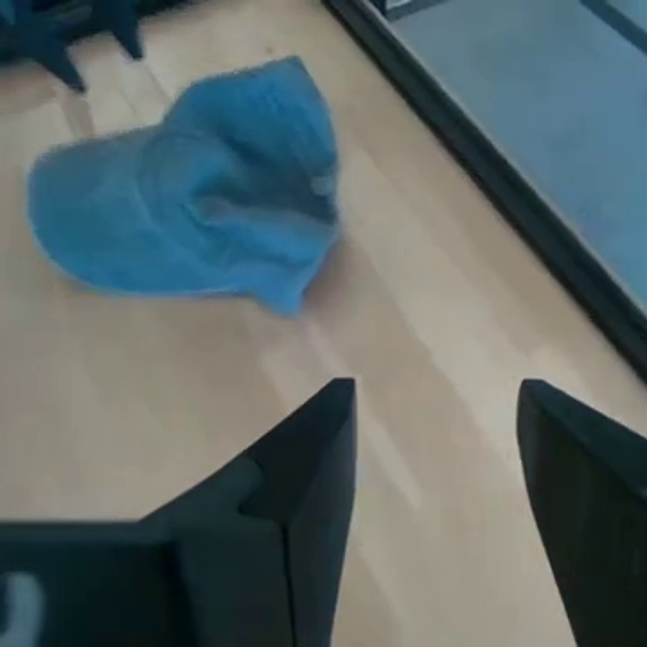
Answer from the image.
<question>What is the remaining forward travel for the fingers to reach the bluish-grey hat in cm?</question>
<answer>around 25.8cm</answer>
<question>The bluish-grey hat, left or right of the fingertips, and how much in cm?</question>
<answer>left 12.7cm</answer>
